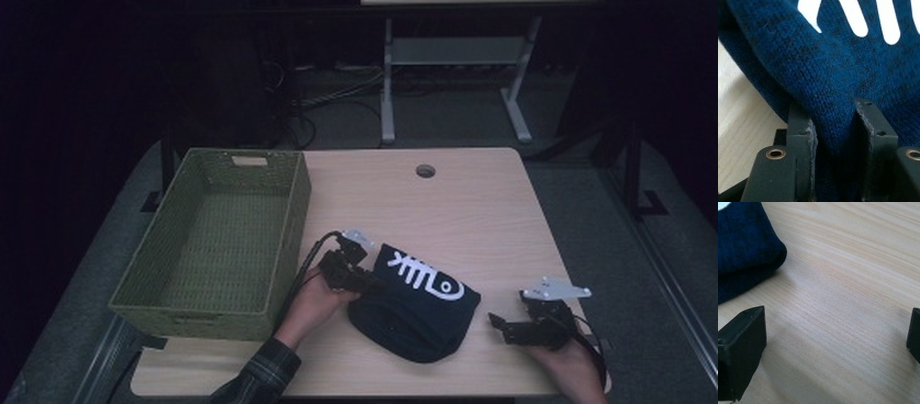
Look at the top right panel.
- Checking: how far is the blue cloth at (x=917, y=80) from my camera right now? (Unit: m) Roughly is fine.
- roughly 0.14 metres
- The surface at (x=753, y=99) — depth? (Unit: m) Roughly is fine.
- roughly 0.13 metres
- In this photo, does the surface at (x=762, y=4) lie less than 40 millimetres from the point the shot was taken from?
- no
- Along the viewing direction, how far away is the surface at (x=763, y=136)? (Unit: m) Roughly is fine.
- roughly 0.13 metres
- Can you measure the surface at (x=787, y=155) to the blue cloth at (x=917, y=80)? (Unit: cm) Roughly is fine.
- roughly 10 centimetres
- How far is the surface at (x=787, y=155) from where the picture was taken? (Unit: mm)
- roughly 70 millimetres
